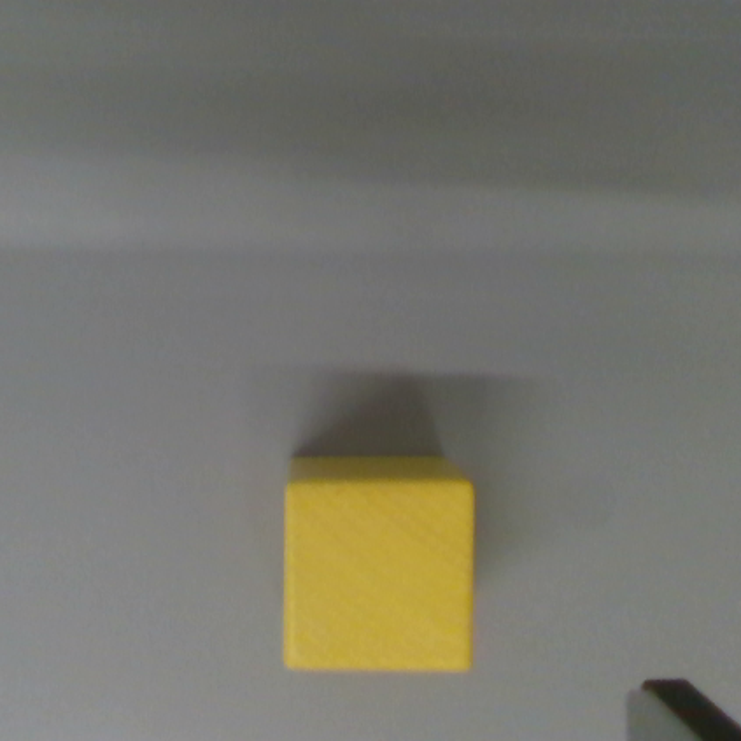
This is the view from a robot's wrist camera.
the yellow cube at x=379, y=570 real width	44 mm
distance from camera to the yellow cube at x=379, y=570	247 mm
